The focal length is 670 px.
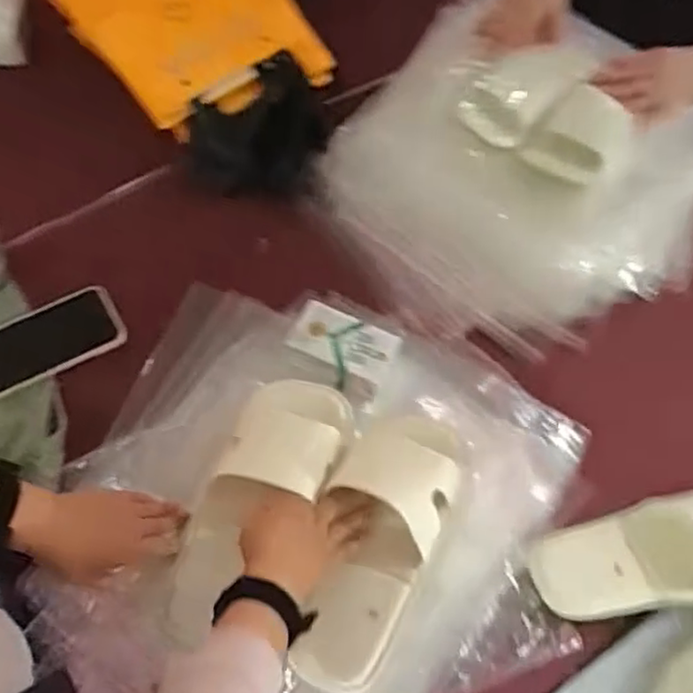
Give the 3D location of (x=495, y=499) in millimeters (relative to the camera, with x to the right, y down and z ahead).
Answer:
(143, 147, 640)

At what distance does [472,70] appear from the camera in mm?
876

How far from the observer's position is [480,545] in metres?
0.622

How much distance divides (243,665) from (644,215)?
65.5 centimetres

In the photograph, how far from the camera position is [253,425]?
655mm

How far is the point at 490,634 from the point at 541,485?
0.152 m

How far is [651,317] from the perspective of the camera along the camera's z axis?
34.38 inches

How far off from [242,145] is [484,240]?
31.5cm

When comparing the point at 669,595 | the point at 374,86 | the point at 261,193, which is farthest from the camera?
the point at 374,86

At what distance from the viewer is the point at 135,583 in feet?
1.979

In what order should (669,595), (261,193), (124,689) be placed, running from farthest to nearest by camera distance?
(261,193), (669,595), (124,689)

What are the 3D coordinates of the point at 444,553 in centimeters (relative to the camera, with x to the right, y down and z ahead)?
(9.1, 19.2, 61.1)

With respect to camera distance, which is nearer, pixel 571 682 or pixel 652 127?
pixel 571 682

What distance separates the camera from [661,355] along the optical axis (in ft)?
2.891

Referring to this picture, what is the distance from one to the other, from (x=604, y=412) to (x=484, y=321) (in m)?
0.274

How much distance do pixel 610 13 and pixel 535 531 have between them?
3.081ft

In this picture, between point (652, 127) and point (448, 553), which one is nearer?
point (448, 553)

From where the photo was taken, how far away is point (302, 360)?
27.85 inches

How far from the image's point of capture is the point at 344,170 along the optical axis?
2.671 ft

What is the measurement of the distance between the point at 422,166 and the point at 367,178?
6.9 centimetres

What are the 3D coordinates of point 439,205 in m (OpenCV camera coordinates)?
(0.110, -0.168, 0.821)

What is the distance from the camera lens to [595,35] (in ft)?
3.069
